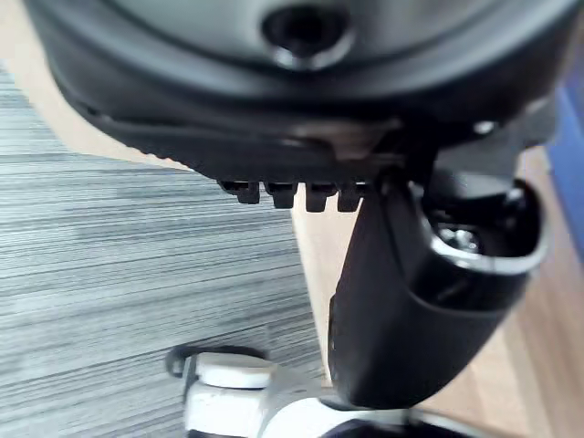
Question: distance from camera to point 19,365 (inches)? Use a full sentence.
Answer: From the lens, point 19,365 is about 17.4 inches away.

Question: Depth reading at point 170,378 (inches)? Use a full sentence.
Answer: The photo places point 170,378 at a depth of 20.2 inches.

Question: Quick one: point 218,155 or point 117,297, which is farther out from the camera? Use a full sentence.
Answer: Of point 117,297 and point 218,155, the one with the larger depth is point 117,297.

Question: Point 320,82 or point 389,409, farther from camera? Use a full sentence.
Answer: For point 320,82 versus point 389,409, the deeper object is point 389,409.

Question: does point 55,329 sit further than 9 inches away from the lens
Answer: yes

Question: Could you work out the distance between point 320,82 and point 117,297 (inches)? Use a full sentence.
Answer: Measured in 3D, the distance from point 320,82 to point 117,297 is 23.6 inches.

Question: I want to know how far point 55,329 is from point 389,409. [inches] Use a full sentence.
Answer: Measured in 3D, the distance from point 55,329 to point 389,409 is 23.6 inches.

